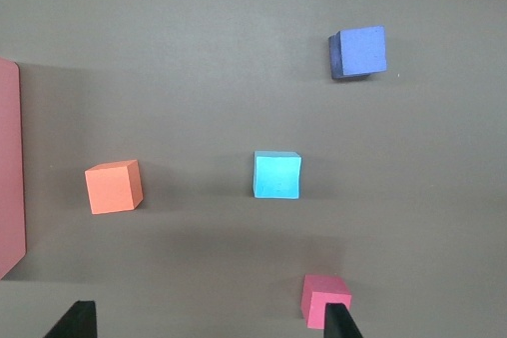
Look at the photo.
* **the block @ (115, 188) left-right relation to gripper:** left
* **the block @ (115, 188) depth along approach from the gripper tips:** 36.8 centimeters
